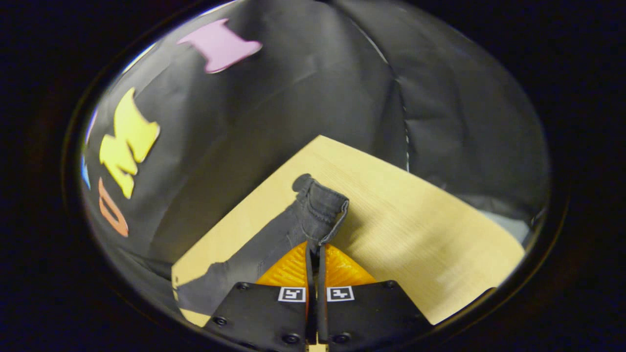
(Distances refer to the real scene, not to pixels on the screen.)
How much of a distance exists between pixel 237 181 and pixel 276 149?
0.17 m

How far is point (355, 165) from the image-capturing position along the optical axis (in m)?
0.28

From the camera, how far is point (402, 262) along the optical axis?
0.404 feet

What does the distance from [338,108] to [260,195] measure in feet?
1.31

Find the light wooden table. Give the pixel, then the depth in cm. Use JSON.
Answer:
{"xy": [415, 220], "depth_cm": 14.5}

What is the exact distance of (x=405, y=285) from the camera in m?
0.10

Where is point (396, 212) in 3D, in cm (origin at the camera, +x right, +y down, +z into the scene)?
(10.2, 4.6, 16.9)

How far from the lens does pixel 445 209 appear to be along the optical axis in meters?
0.13

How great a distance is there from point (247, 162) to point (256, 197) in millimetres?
122

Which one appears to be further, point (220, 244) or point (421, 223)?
point (220, 244)

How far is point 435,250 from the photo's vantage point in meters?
0.11

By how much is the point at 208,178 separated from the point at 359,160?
417mm

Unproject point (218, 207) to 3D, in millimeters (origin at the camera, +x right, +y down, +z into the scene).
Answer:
(-323, 106, 454)

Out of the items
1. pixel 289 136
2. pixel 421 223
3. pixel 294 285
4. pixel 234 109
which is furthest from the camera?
pixel 289 136

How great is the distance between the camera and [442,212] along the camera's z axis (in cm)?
12.7

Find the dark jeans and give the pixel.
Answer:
[264, 249]

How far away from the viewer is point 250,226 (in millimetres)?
342

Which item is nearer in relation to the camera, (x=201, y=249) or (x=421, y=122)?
(x=201, y=249)

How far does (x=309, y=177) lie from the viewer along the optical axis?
337 millimetres
